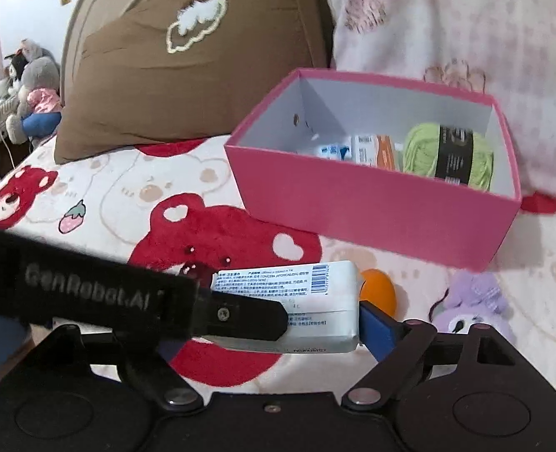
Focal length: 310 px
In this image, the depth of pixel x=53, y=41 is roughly 0.84 m.
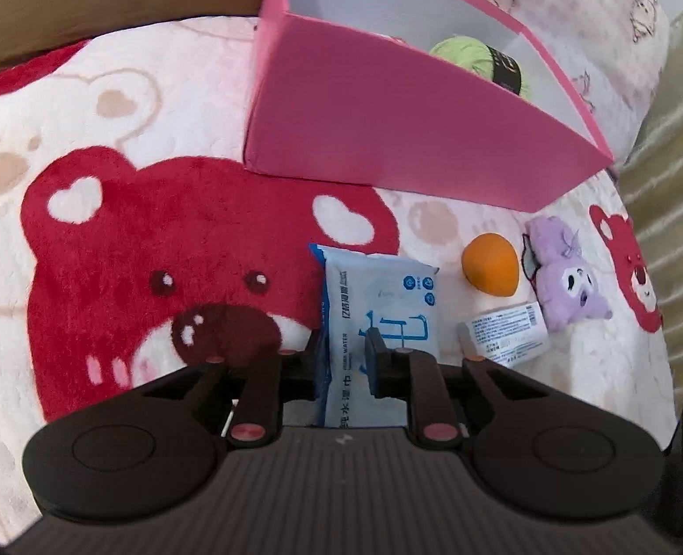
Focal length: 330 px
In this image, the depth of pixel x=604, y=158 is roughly 0.19 m.
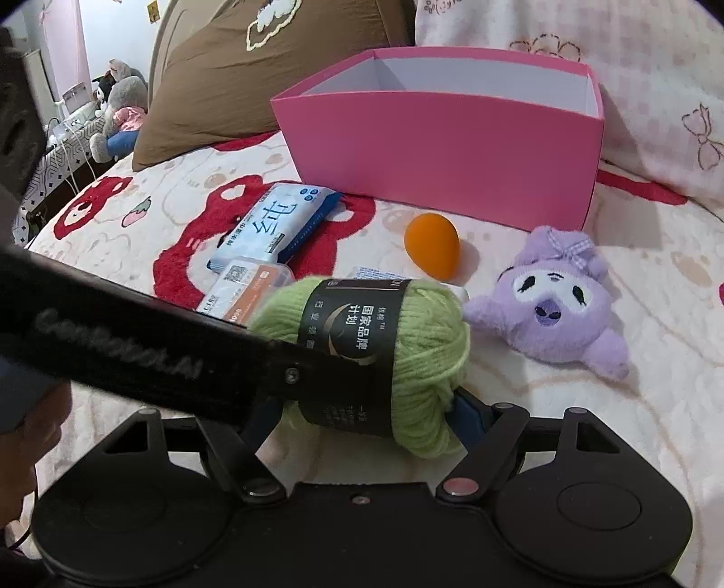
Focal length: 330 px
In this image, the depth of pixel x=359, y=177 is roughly 0.30 m.
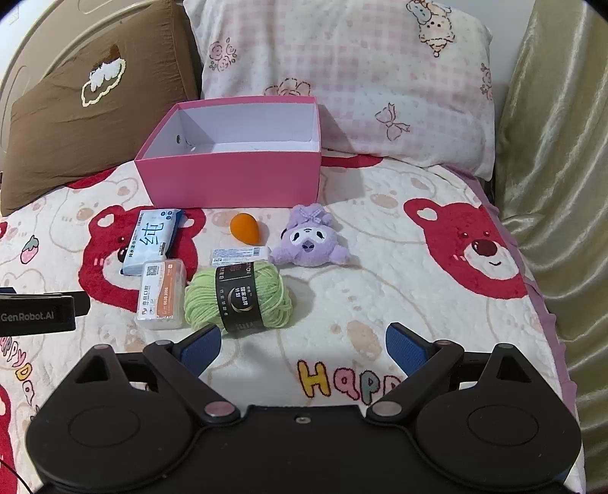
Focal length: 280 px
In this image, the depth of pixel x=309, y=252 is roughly 0.37 m.
